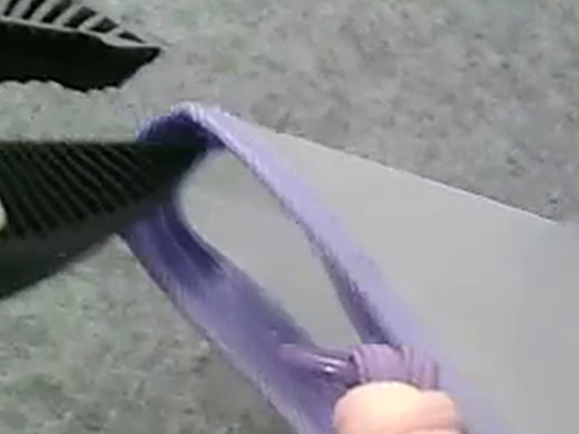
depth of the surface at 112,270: 14.4 inches.
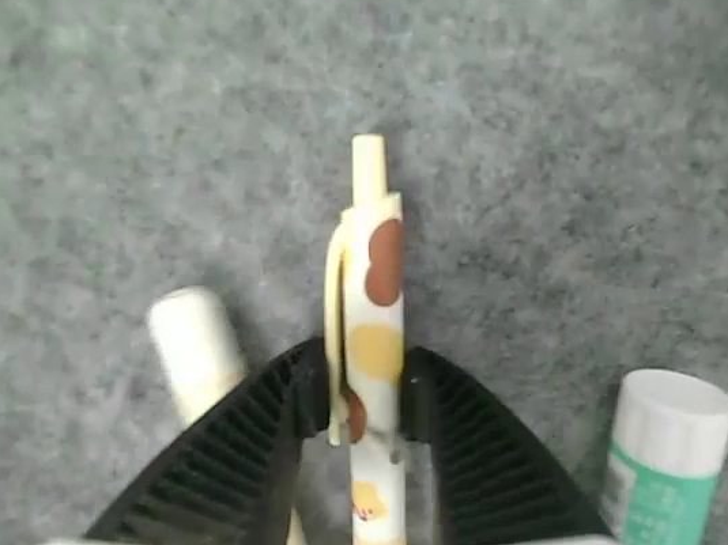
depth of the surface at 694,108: 4.3 inches.
